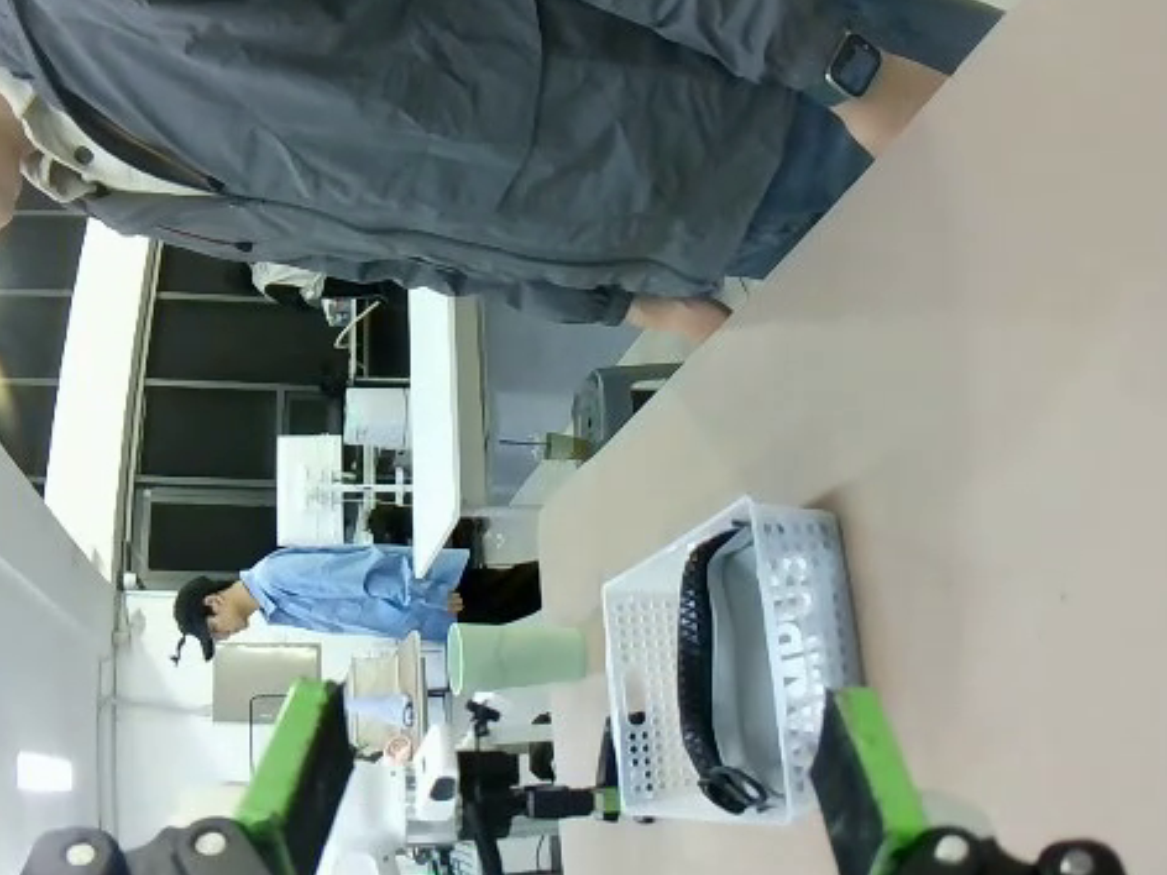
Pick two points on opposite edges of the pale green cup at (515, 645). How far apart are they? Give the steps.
Real size ≈ 7.5 cm
Endpoints: (515, 624), (515, 685)
Size in pixels = 685 - 624 = 61 px
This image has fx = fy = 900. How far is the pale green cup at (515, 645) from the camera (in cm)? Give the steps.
Depth = focal length × real size / size in pixels = 900 × 7.5 / 61 = 110.7 cm
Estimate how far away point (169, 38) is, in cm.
51.3
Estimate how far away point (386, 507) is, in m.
4.280
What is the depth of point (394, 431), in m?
4.566
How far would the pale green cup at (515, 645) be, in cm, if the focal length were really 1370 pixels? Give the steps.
Depth = focal length × real size / size in pixels = 1370 × 7.5 / 61 = 168.4 cm
